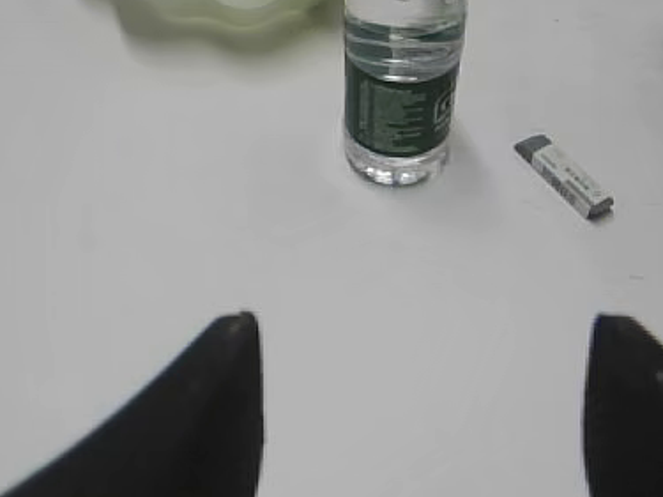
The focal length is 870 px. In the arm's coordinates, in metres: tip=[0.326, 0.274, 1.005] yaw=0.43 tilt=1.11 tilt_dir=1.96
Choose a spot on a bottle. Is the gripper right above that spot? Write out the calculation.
Bottle: at (403, 45)
Going straight down, the gripper lands: below the image
Error right in the image ≈ 0.007 m
Error up in the image ≈ 0.248 m
Image right, in the arm's axes = (cos(yaw), sin(yaw)) = (cos(0.43), sin(0.43)) = (0.909, 0.417)
Image up, in the arm's axes = (-sin(yaw), cos(yaw)) = (-0.417, 0.909)
Move = error right × image right + error up × image up = 0.007 × (0.909, 0.417) + 0.248 × (-0.417, 0.909) = (-0.097, 0.228) m
Goal = tip + move = (0.326, 0.274) + (-0.097, 0.228) = (0.229, 0.502) m
Distance to move = √((-0.097)² + 0.228²) = 0.248 m
Lined up (within 0.02 m)? 0.248 ≥ 0.02, so no
